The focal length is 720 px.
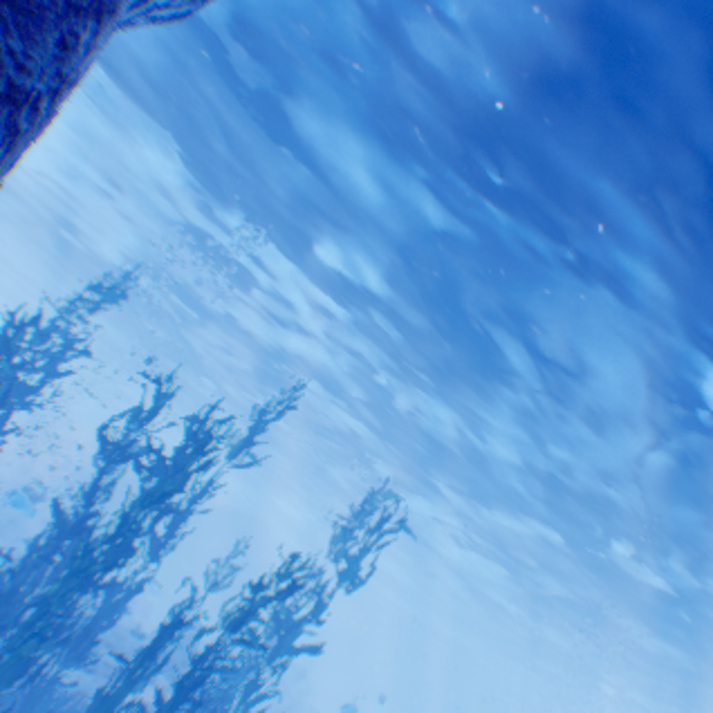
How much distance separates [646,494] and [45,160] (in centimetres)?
2237

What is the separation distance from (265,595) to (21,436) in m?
31.6

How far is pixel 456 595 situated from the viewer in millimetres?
45181

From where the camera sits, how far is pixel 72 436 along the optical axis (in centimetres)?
4030

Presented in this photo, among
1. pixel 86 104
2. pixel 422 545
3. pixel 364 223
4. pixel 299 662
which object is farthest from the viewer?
pixel 299 662

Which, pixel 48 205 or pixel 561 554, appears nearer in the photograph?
pixel 561 554

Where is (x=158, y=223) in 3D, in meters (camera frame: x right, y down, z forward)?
(-6.16, -4.17, 24.97)

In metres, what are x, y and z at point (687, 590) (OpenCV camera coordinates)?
(10.97, 7.79, 21.84)

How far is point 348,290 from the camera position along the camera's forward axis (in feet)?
66.0

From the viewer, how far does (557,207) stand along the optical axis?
12.4 metres

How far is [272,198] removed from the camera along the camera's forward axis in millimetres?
18765

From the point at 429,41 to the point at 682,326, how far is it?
655cm

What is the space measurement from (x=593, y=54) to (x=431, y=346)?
10.6 m

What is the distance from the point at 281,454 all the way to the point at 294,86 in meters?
29.6

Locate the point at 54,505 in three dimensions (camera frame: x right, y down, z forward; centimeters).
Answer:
(-425, 222, 1104)

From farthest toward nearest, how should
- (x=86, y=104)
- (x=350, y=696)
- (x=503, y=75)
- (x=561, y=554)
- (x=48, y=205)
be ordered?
(x=350, y=696), (x=48, y=205), (x=561, y=554), (x=86, y=104), (x=503, y=75)

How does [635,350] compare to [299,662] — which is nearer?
[635,350]

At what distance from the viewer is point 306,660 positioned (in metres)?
63.4

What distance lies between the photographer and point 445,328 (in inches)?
723

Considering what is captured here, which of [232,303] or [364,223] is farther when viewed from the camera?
[232,303]

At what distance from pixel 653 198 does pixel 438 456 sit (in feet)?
54.6

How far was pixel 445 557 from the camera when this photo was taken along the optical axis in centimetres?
3850

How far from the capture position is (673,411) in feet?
48.5
